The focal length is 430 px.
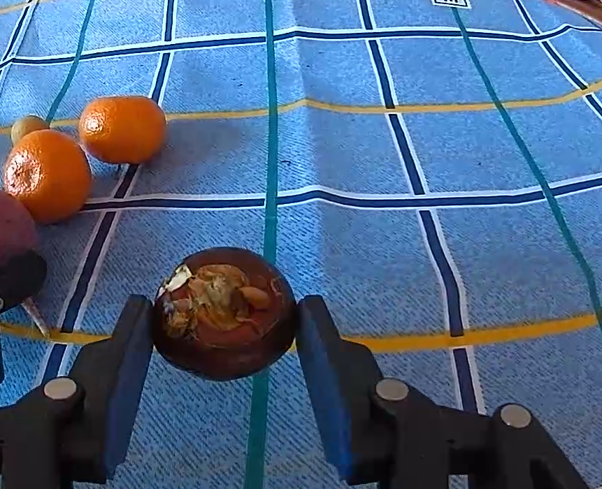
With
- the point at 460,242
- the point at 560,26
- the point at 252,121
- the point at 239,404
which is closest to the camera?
the point at 239,404

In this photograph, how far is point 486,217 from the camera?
0.200 meters

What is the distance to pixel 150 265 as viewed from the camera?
0.174 metres

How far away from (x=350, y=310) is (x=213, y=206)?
0.083m

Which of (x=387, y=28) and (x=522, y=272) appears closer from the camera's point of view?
(x=522, y=272)

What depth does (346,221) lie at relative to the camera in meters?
0.193

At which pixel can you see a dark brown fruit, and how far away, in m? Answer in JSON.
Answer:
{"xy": [226, 323], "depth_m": 0.105}

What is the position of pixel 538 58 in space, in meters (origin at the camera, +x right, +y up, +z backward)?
(0.194, 0.135, -0.277)

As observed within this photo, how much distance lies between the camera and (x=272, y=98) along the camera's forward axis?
0.259 meters

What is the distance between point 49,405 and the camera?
0.064 meters

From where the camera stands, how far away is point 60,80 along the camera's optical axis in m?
0.269

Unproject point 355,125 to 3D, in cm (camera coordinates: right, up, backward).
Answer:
(3.3, 6.8, -24.4)

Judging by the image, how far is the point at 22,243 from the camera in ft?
0.477

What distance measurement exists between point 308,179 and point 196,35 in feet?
0.538

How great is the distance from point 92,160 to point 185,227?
0.086 metres

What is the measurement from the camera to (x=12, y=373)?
0.133 m

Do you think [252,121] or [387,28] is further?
[387,28]

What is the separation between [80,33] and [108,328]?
26.6cm
